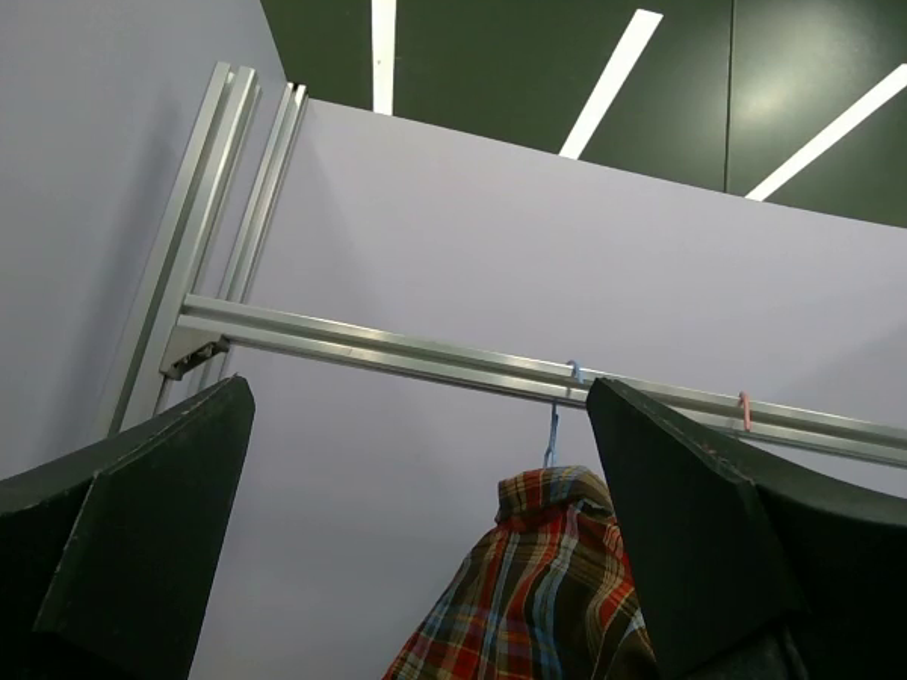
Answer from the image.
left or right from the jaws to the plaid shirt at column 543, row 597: right
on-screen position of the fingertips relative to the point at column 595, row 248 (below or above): below
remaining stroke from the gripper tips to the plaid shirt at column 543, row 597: 2.9 centimetres
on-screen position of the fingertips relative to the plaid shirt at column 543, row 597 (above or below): above
